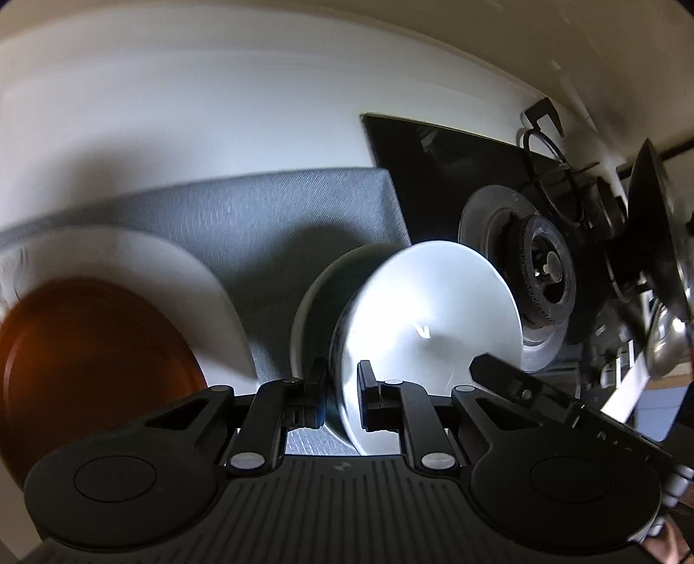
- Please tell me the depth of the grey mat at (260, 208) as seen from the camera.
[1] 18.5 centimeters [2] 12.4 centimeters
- [1] 18.5 centimeters
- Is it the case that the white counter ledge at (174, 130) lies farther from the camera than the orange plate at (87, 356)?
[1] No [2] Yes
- [2] Yes
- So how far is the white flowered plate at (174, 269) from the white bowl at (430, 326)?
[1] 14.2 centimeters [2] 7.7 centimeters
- [1] 14.2 centimeters
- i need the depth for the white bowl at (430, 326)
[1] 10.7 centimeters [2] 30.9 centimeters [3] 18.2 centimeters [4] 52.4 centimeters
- [3] 18.2 centimeters
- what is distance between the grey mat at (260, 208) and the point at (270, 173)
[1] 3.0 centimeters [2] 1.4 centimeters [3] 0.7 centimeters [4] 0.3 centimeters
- [1] 3.0 centimeters
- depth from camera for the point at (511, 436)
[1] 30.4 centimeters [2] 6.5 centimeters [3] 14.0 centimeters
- [2] 6.5 centimeters
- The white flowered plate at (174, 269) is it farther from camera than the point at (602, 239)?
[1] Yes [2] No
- [2] No
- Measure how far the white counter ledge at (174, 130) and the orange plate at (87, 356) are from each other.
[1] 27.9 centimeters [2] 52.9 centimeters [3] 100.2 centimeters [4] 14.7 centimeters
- [4] 14.7 centimeters
